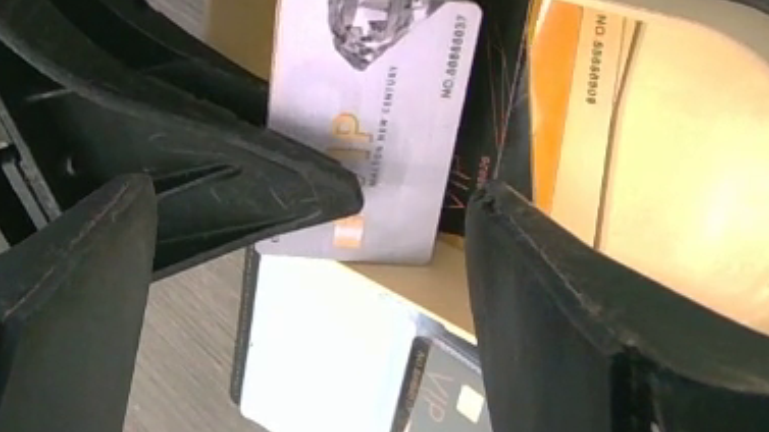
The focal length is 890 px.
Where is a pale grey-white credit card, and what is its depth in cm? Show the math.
Pixel: (372, 47)
Opposite edges: (269, 117), (456, 135)
Apparent size = sqrt((456 - 269)**2 + (135 - 117)**2) = 188 px
Real size ~ 4.7 cm
Depth = focal length * real size / apparent size = 890 * 4.7 / 188 = 22.2 cm
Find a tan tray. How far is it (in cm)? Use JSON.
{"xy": [731, 159], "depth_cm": 21.4}
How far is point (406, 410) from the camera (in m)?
0.302
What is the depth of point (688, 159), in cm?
22.0
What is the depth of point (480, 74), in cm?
26.0
